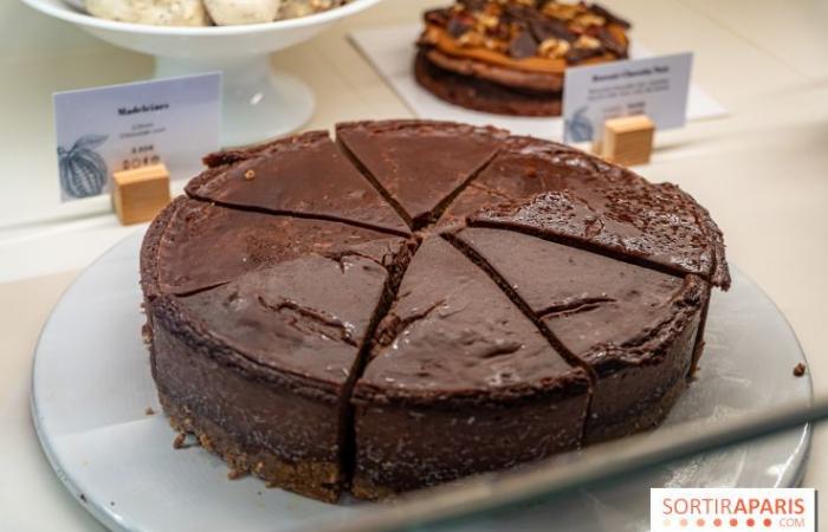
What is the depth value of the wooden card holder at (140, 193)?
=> Around 87.2 cm.
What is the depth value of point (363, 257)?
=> Around 74.9 cm.
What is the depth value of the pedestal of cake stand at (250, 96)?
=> Around 95.9 cm.
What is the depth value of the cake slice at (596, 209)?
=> Around 78.2 cm.
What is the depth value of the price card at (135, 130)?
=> Around 86.7 cm.
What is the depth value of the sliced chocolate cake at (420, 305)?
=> Around 72.0 cm.
